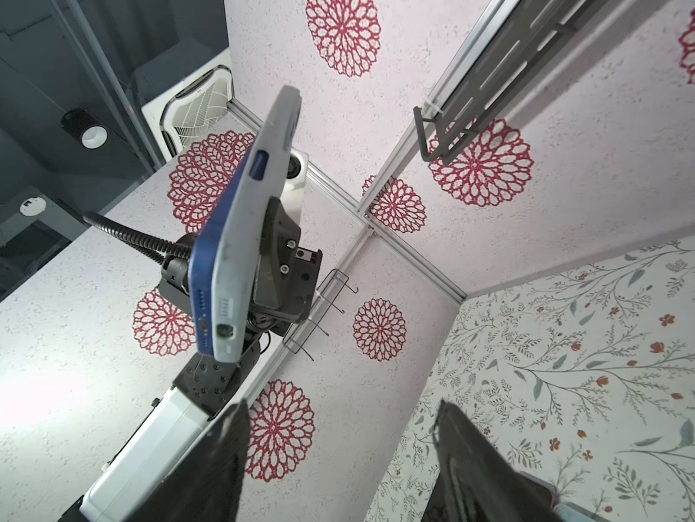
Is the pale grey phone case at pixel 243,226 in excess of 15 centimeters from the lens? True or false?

False

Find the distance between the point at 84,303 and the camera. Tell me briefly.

About 69.0 centimeters.

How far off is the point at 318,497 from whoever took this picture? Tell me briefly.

Approximately 71.8 centimeters.

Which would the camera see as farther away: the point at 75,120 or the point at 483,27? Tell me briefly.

I'd go with the point at 75,120.

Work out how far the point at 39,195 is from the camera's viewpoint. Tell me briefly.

207.7 centimeters or so.

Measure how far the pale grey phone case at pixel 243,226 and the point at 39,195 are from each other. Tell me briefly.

Roughly 298.9 centimeters.

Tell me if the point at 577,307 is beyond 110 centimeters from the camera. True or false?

False

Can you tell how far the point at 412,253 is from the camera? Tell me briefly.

It's 94.1 centimeters away.

